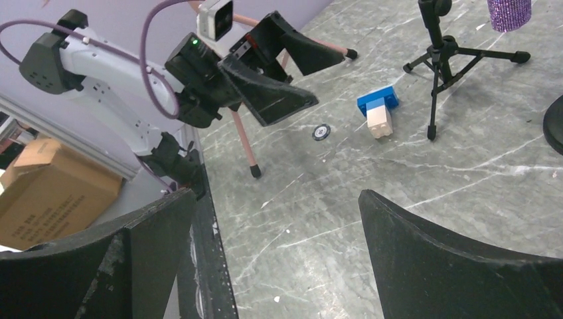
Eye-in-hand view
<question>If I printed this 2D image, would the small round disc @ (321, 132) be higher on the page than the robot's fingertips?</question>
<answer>Yes.</answer>
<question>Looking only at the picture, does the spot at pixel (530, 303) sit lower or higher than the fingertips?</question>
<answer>Lower.</answer>
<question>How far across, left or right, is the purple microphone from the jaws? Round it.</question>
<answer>25 cm right.</answer>
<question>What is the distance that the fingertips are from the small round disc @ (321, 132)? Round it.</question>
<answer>44 cm.</answer>
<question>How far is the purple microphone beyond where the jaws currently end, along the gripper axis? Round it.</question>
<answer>24 cm.</answer>
